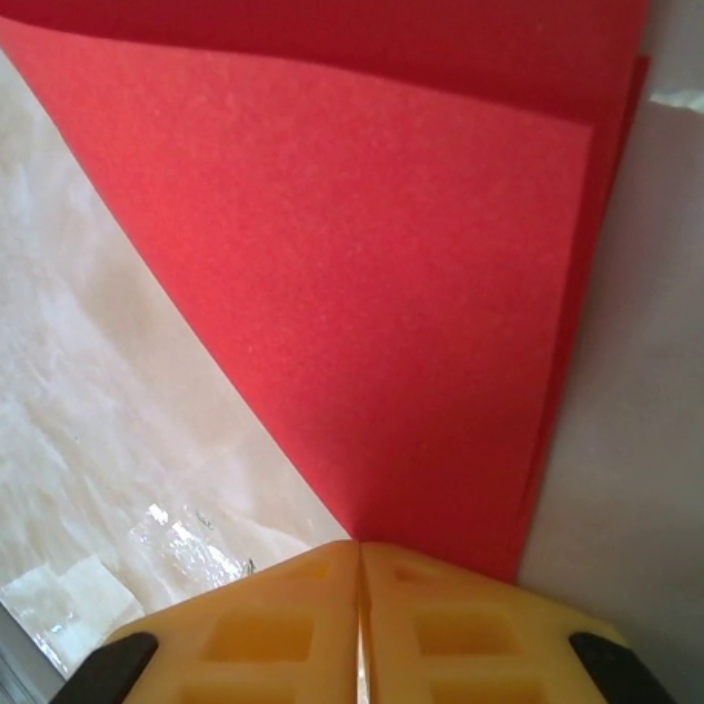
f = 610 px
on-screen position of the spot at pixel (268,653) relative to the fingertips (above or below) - below
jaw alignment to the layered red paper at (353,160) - left 0.002m; up 0.061m
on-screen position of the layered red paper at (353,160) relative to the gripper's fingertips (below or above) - above
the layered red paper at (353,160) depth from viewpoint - 0.067m
